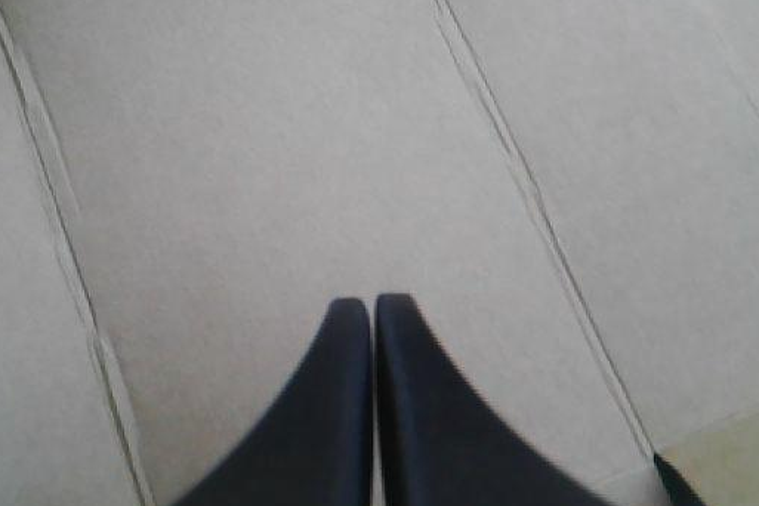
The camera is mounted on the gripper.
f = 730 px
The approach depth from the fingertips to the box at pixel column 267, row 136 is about 17.7 cm.
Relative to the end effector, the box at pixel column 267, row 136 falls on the left.
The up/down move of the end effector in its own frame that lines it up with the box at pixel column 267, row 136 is 2.4 cm down.
